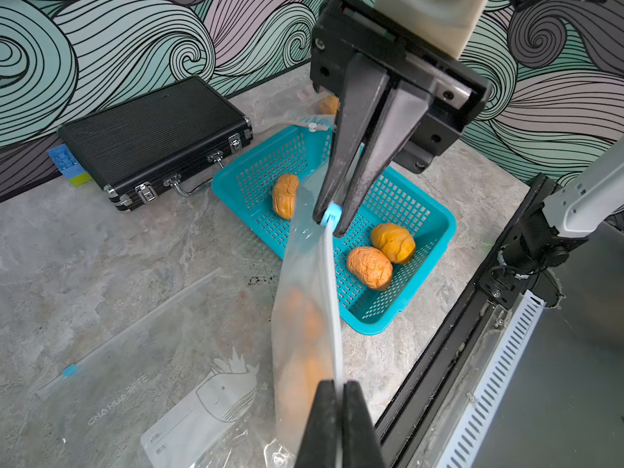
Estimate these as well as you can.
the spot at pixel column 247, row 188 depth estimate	518 mm
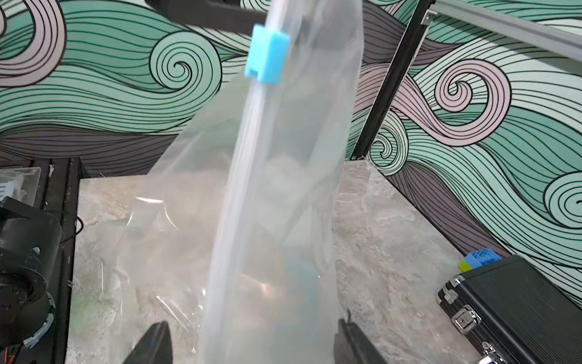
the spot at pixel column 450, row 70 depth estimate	704 mm
